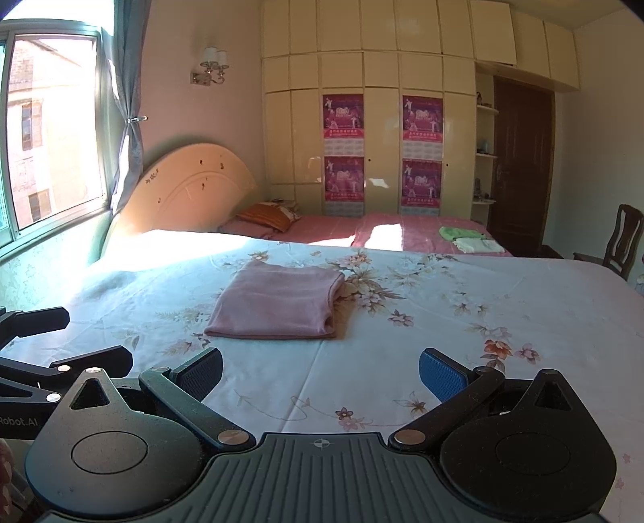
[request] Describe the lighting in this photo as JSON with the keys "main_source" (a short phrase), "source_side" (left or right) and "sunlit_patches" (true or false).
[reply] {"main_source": "daylight through a window", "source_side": "left", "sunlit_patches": true}
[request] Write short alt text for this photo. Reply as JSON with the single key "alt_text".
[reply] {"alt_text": "A robot gripper in front of a bed with a floral sheet and a folded pink cloth, in a bedroom with cream cupboards and a window on the left."}
[request] depth check: the floral bedsheet @ 442,290 beyond the surface at 427,229?
[reply] Nope.
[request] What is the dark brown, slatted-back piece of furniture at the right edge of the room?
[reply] A wooden chair
[request] Which is further into the scene, the folded pink cloth @ 281,300 or the surface at 318,205?
[reply] The surface at 318,205.
[request] For this image, determine the depth of the surface at 213,120. Report lengths in centimetres. A rough figure will do. Spell it out.
[reply] One hundred eighty-nine centimetres.
[request] Roughly how far is the folded pink cloth @ 281,300 from the floral bedsheet @ 442,290 in the actual scene (centimetres)? A rough figure will do. Spell it out.
[reply] Thirty-eight centimetres.
